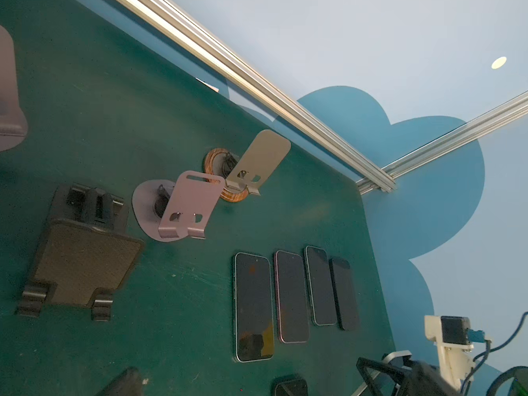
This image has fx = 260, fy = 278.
In the gripper's forward direction, the gap from the tips to the black stand at 86,265 measures 12 cm.
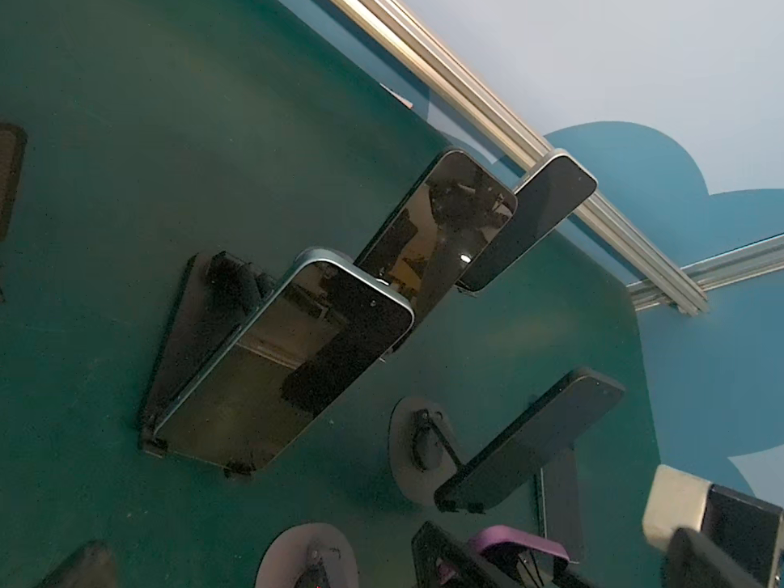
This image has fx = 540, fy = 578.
In the gripper's forward direction, the gap from the tips to the purple phone at 516,546 measures 12 cm.
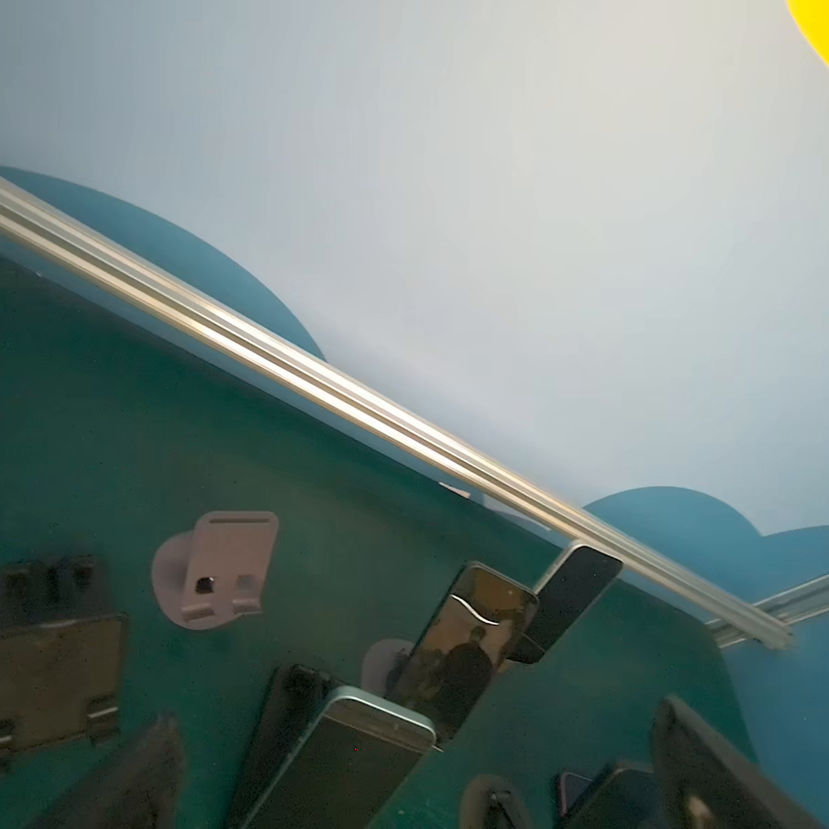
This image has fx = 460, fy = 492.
In the gripper's forward direction, the gap from the tips to the black stand at 45,667 measures 12 cm.
